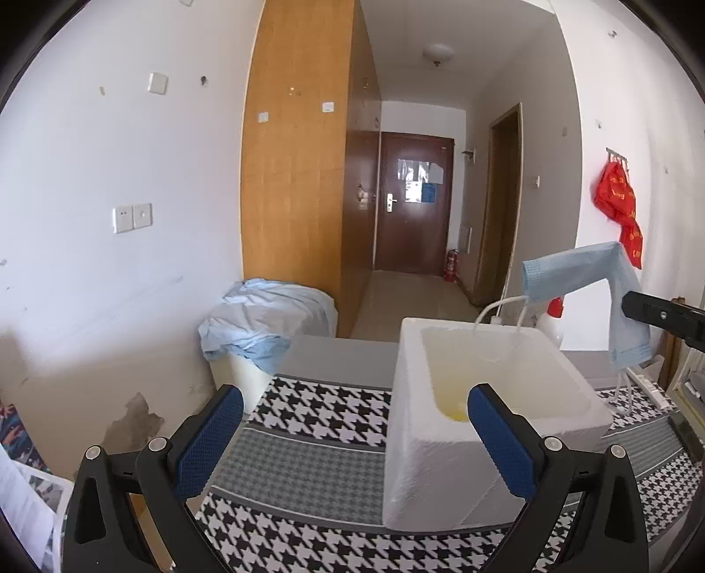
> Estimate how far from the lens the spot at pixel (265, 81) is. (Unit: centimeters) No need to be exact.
105
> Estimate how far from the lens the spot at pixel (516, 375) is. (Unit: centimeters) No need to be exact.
28
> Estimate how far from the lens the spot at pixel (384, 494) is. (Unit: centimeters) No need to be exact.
24
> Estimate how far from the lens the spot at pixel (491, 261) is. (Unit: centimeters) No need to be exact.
259
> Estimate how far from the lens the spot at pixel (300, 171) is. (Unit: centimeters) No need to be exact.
125
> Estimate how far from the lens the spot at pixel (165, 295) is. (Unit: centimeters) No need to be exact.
88
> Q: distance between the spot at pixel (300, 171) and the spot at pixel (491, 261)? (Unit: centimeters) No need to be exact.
219
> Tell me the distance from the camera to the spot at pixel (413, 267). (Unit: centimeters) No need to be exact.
386
